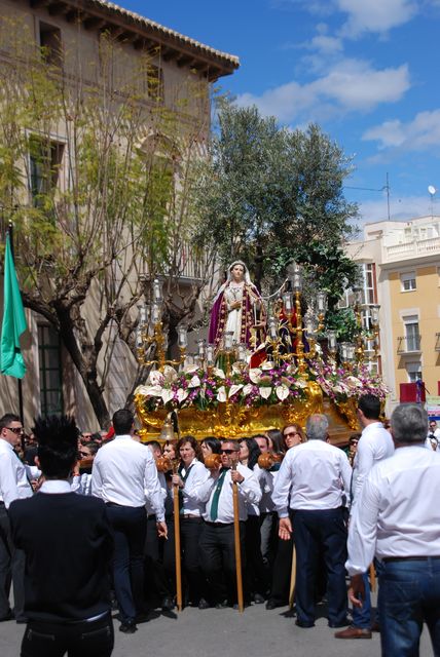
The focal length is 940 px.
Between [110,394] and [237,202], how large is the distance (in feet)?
17.8

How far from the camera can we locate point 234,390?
12320 millimetres

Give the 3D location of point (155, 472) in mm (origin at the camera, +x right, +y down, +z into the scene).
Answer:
(-541, 1217, 7945)

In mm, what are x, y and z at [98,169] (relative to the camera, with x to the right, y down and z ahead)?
(-2464, -3212, 19078)

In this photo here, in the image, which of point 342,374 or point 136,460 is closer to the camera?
point 136,460

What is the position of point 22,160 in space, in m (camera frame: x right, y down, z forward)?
(-4.07, -3.46, 19.41)

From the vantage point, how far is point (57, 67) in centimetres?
1922

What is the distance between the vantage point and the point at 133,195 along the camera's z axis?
19.8 m

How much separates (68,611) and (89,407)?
1768 cm

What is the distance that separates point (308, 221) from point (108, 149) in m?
5.10

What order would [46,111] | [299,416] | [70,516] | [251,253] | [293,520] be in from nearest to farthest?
[70,516] → [293,520] → [299,416] → [46,111] → [251,253]

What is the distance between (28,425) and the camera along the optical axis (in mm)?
19969

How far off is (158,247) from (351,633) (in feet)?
46.3

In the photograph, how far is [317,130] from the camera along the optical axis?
21812mm

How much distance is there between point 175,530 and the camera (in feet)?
28.2

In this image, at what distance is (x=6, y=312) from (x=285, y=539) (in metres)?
7.84

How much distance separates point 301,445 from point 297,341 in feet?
16.7

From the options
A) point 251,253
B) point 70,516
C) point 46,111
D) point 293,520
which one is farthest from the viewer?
point 251,253

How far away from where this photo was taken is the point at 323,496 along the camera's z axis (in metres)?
7.51

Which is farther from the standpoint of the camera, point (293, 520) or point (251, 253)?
point (251, 253)

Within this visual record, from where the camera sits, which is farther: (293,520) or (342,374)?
(342,374)

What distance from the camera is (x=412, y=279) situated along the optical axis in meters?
46.3

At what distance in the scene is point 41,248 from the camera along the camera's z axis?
60.7ft
